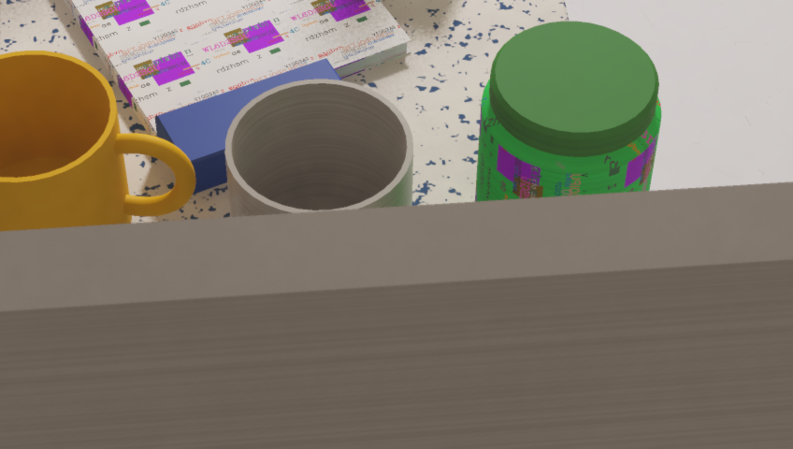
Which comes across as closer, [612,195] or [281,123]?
[612,195]

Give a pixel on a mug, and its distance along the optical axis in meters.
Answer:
(61, 130), 0.962 meters

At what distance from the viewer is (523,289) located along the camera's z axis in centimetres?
36.1

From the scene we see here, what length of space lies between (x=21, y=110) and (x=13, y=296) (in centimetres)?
61.2

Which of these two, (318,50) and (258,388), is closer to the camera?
(258,388)

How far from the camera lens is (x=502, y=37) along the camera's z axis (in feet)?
3.435

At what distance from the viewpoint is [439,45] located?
1042 millimetres

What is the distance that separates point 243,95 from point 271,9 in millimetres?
85

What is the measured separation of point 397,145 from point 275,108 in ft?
0.203

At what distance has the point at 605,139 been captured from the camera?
796 mm

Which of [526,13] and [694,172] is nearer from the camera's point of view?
[526,13]

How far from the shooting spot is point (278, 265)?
1.178ft

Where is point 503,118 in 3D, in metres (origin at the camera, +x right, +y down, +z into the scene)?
(0.046, -0.046, 0.809)

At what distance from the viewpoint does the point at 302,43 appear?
1028mm

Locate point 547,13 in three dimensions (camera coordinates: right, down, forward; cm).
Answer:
(8.5, -11.9, 106.1)

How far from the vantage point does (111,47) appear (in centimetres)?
102.4

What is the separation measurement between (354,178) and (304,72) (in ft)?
0.255

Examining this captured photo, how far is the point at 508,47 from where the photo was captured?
82.7 cm
